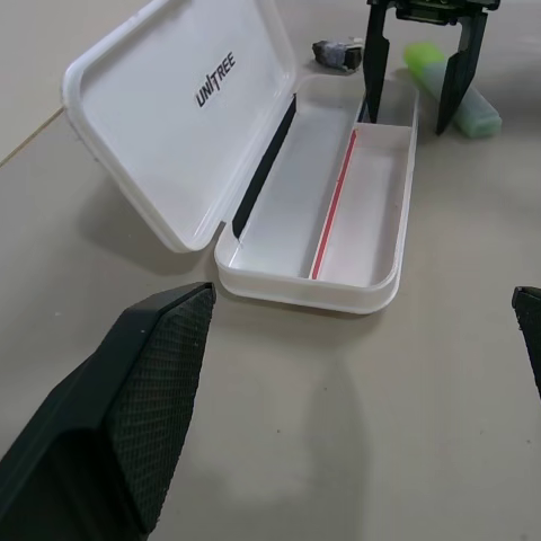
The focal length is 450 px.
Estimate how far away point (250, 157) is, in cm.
25.2
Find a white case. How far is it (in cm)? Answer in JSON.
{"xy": [179, 102], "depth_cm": 20.7}
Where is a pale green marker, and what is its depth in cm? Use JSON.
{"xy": [477, 118], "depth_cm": 29.9}
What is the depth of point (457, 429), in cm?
17.4
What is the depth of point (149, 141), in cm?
18.5
